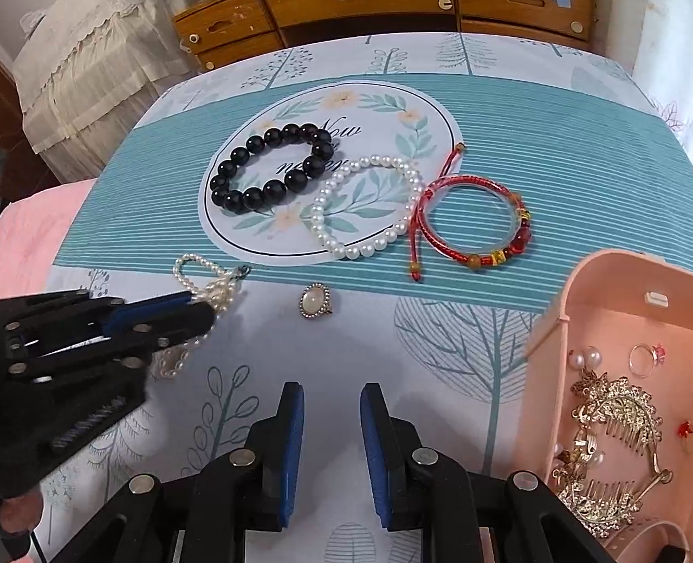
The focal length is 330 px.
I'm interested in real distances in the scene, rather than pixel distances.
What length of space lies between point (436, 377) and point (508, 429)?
0.136 ft

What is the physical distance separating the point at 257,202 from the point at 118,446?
0.189 meters

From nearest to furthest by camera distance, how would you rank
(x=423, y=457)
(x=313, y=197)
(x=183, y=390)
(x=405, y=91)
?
(x=423, y=457) → (x=183, y=390) → (x=313, y=197) → (x=405, y=91)

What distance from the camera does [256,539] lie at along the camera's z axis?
0.119m

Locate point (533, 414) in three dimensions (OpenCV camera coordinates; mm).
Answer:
(71, 48, 103)

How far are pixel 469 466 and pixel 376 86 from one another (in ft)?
0.969

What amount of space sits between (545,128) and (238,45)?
3.277 ft

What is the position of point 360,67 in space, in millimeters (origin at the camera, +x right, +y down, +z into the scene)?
(17, -222, 291)

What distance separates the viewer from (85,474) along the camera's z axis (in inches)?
5.97

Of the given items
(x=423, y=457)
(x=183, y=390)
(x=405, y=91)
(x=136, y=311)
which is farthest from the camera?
(x=405, y=91)

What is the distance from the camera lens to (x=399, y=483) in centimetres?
6.7

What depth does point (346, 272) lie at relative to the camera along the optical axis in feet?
0.581

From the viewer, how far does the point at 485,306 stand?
0.493ft

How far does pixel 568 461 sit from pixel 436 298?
3.93 inches

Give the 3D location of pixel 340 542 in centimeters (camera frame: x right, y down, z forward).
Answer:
(-0.1, 11.4, 11.3)

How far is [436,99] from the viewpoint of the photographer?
0.237 metres

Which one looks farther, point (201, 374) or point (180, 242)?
point (180, 242)

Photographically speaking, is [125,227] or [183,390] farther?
[125,227]

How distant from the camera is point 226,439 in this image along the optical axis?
147mm

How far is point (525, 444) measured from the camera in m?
0.101

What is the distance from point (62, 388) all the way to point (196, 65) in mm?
1273

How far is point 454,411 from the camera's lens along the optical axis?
13.1cm

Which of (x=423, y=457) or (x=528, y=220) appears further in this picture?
(x=528, y=220)
